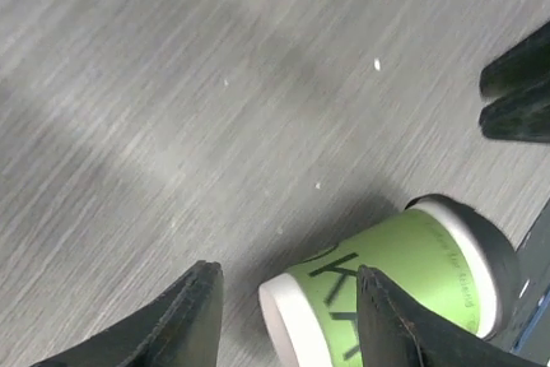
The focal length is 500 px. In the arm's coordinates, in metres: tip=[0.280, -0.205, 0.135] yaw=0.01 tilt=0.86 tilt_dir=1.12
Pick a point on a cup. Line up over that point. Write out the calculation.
Cup: pixel (438, 247)
Where the gripper would land: (182, 220)
Offset right in the picture ≈ 0.109 m
Offset up in the picture ≈ -0.013 m
Picture right, in the arm's axes = (cos(yaw), sin(yaw)) = (cos(0.01), sin(0.01)) = (1.000, 0.010)
Picture up, in the arm's axes = (-sin(yaw), cos(yaw)) = (-0.010, 1.000)
Move = offset right · picture right + offset up · picture up = 0.109 · (1.000, 0.010) + (-0.013) · (-0.010, 1.000) = (0.109, -0.012) m
New position = tip + move = (0.280, -0.205) + (0.109, -0.012) = (0.389, -0.217) m
Length of the move = √(0.109² + (-0.012)²) = 0.110 m
Lined up before the move (within 0.02 m)? 0.110 ≥ 0.02, so no
